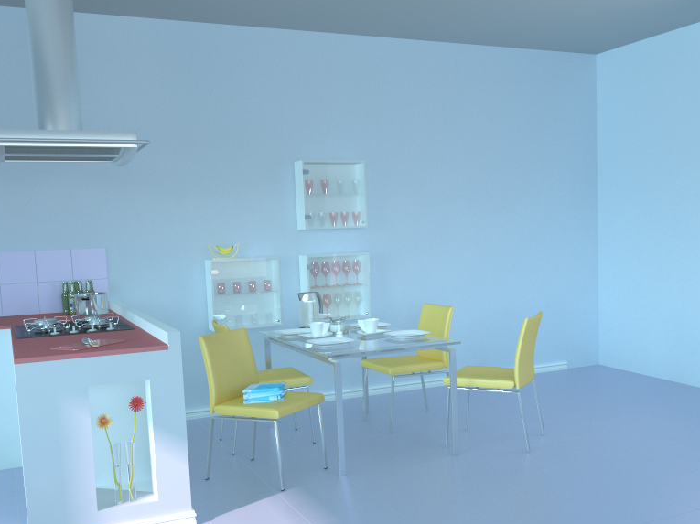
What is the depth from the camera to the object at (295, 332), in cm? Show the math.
Edges: (276, 332), (310, 331)
True span across the view ~ 19.6 cm
Span in the image = sqrt((310 - 276)**2 + (332 - 331)**2) = 34 px
Focal length ~ 810 px
Depth = focal length * true span / span in the image = 810 * 19.6 / 34 = 466.9 cm
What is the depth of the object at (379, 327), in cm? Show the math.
Edges: (347, 325), (390, 325)
True span across the view ~ 25.9 cm
Span in the image = 390 - 347 = 43 px
Depth = focal length * true span / span in the image = 810 * 25.9 / 43 = 487.9 cm
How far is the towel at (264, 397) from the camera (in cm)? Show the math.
Edges: (243, 398), (284, 394)
True span across the view ~ 20.3 cm
Span in the image = sqrt((284 - 243)**2 + (398 - 394)**2) = 41 px
Depth = focal length * true span / span in the image = 810 * 20.3 / 41 = 401.0 cm
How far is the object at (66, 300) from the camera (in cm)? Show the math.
Edges: (65, 281), (65, 314)
True span across the view ~ 19.4 cm
Span in the image = 314 - 281 = 33 px
Depth = focal length * true span / span in the image = 810 * 19.4 / 33 = 476.2 cm
